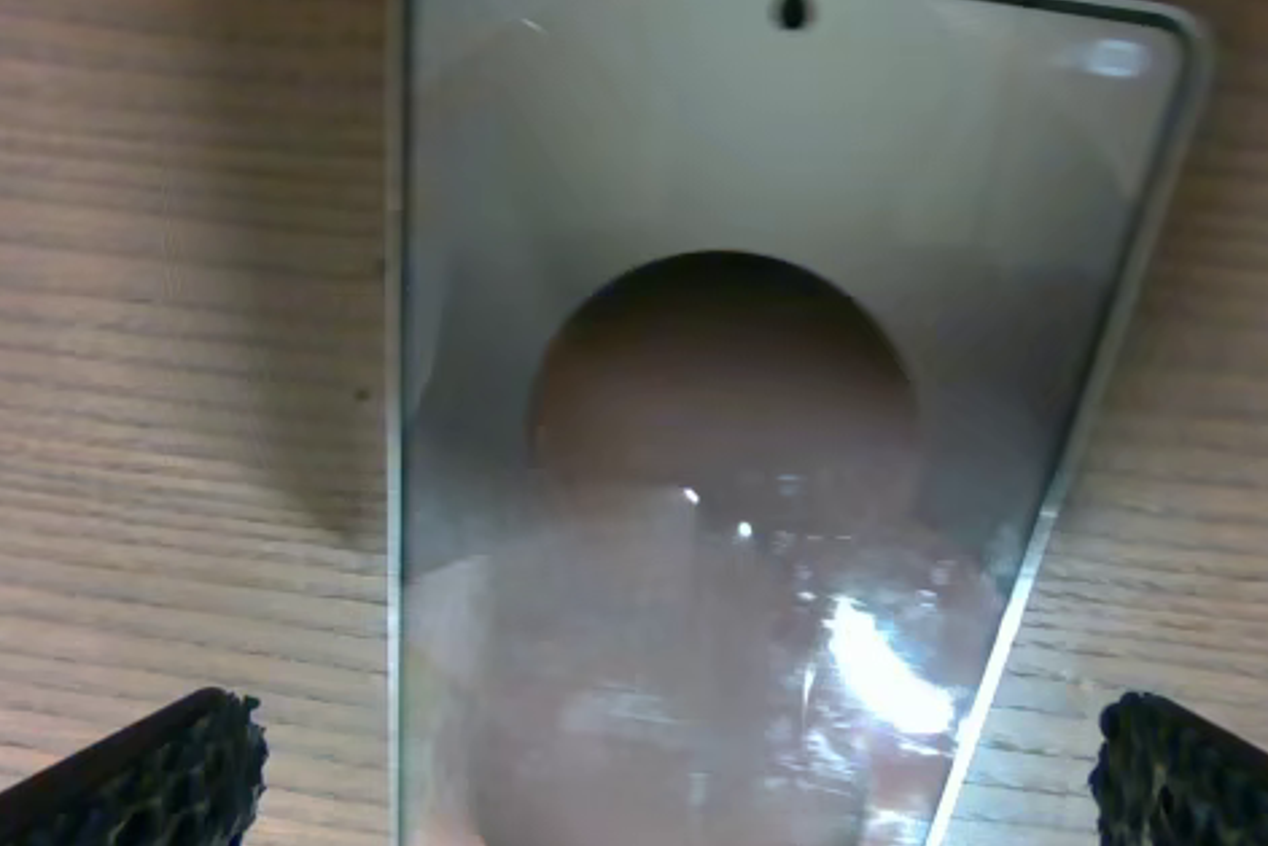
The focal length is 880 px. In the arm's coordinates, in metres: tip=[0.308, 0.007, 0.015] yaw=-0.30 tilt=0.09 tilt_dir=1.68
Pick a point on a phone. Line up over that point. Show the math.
Phone: at (790, 171)
Spot straight below the gripper: (683, 639)
Error right in the image ≈ 0.010 m
Error up in the image ≈ 0.060 m
Image right, in the arm's axes = (cos(yaw), sin(yaw)) = (cos(-0.30), sin(-0.30)) = (0.955, -0.296)
Image up, in the arm's axes = (-sin(yaw), cos(yaw)) = (0.296, 0.955)
Move = error right × image right + error up × image up = 0.010 × (0.955, -0.296) + 0.060 × (0.296, 0.955) = (0.027, 0.054) m
New position = tip + move = (0.308, 0.007) + (0.027, 0.054) = (0.335, 0.061) m
Distance to move = √(0.027² + 0.054²) = 0.060 m
Already lined up (within 0.02 m)? 0.060 ≥ 0.02, so no
